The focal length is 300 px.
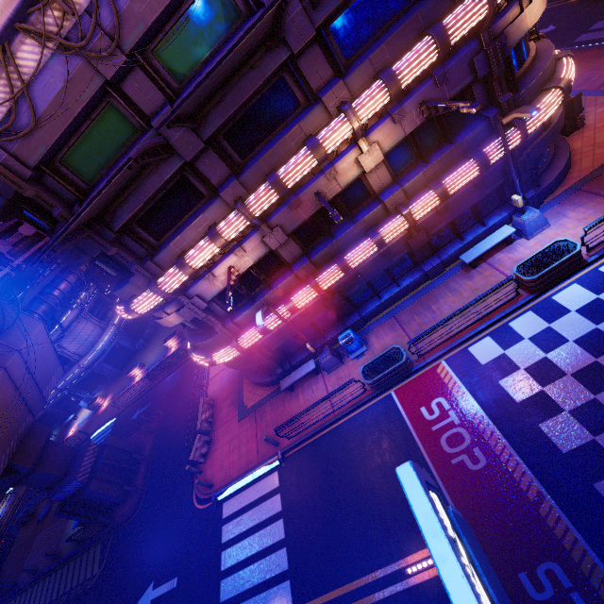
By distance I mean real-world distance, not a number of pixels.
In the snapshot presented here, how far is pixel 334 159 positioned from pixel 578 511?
44.0 feet

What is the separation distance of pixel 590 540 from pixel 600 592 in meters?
1.01

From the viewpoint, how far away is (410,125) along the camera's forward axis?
1163 centimetres

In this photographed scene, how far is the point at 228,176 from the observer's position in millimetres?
11875

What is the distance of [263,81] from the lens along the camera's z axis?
10.1 metres

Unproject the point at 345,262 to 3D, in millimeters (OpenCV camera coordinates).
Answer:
(1963, -1752, 13508)

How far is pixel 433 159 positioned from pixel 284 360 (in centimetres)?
1275

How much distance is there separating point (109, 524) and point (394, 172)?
28.1 meters

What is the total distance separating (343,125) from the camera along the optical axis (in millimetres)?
10461

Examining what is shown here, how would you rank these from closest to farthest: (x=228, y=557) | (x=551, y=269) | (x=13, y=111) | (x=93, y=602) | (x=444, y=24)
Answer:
1. (x=13, y=111)
2. (x=444, y=24)
3. (x=551, y=269)
4. (x=228, y=557)
5. (x=93, y=602)

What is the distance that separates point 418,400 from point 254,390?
10700mm

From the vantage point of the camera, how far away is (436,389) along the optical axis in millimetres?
12539

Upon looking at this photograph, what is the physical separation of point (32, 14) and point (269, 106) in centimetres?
674

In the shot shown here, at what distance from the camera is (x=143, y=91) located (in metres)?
9.98

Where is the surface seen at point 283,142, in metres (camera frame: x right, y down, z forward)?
(-0.68, -5.92, 11.18)

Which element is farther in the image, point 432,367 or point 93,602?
point 93,602

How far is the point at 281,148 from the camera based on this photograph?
11289 millimetres

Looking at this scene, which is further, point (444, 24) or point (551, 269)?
point (551, 269)

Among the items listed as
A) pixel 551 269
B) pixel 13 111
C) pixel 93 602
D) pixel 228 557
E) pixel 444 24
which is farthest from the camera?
pixel 93 602

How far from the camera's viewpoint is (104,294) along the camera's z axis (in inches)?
1604

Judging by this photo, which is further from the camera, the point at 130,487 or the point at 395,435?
the point at 130,487

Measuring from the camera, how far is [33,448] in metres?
19.1

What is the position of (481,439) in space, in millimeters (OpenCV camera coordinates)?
(6260, 4781, 10516)
